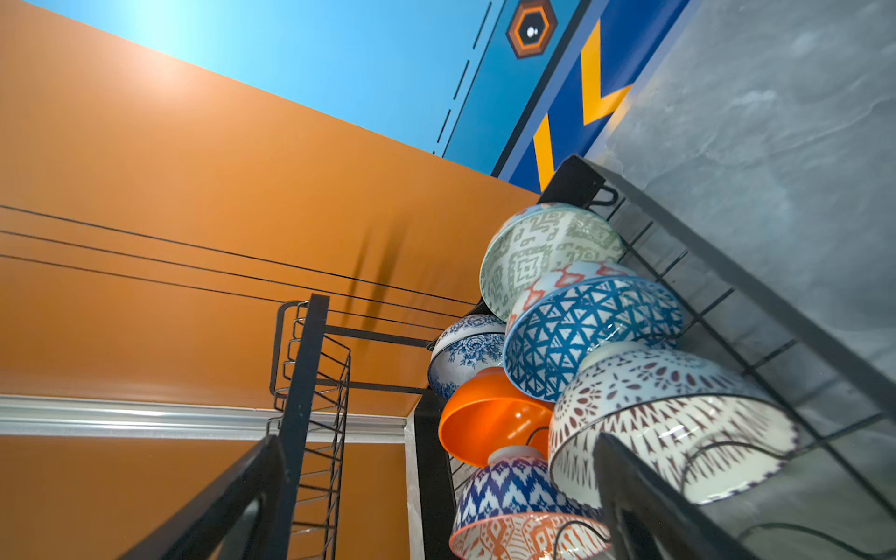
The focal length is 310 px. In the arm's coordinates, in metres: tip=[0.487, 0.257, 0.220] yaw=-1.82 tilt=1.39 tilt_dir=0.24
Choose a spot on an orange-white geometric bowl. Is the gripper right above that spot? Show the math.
Orange-white geometric bowl: pixel (514, 537)
Where the gripper would land: (783, 464)
Offset right in the picture ≈ -0.197 m
Offset up in the picture ≈ -0.040 m
Picture right, in the arm's axes = (cos(yaw), sin(yaw)) = (cos(-1.82), sin(-1.82)) = (-0.247, -0.969)
Picture up, in the arm's axes = (-sin(yaw), cos(yaw)) = (0.969, -0.247)
Move = offset right × picture right + offset up × picture up = -0.197 × (-0.247, -0.969) + (-0.040) × (0.969, -0.247) = (0.010, 0.201) m
Target = tip + move = (0.487, 0.257) + (0.010, 0.201) = (0.497, 0.458) m
Length of the move = √(0.010² + 0.201²) = 0.201 m
Lined up (within 0.02 m)? 0.201 ≥ 0.02, so no
